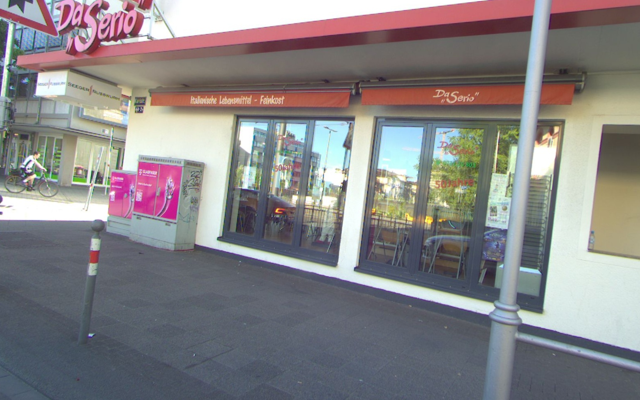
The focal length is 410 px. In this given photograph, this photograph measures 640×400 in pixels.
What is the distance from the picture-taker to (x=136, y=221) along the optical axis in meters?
8.50

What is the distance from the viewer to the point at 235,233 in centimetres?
782

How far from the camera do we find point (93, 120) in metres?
25.6

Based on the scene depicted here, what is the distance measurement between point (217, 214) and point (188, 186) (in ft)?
2.52

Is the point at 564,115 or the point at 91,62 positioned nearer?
the point at 564,115

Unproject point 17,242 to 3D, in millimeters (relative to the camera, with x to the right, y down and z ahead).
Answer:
(-5201, 707, 7204)

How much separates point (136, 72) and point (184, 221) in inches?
119

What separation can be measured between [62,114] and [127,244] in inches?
859

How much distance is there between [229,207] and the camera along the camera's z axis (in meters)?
7.99

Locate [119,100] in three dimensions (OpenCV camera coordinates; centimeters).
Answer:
(-464, -222, 961)

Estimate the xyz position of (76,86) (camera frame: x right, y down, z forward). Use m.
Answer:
(-5.18, -2.33, 8.83)

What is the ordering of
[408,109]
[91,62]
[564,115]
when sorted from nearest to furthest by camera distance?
[564,115]
[408,109]
[91,62]

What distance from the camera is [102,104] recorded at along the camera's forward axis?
9322 mm

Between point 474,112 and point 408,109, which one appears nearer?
point 474,112

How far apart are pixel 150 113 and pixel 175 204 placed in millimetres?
2612

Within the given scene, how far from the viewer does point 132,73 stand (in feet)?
27.4

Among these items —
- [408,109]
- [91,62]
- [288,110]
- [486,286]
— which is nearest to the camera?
[486,286]

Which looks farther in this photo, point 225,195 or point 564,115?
point 225,195

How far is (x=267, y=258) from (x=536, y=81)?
5931 mm

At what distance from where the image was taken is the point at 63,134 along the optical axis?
82.4ft

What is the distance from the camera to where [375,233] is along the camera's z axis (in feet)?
22.5

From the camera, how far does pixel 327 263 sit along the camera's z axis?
668 cm

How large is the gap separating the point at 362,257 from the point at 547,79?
4688mm
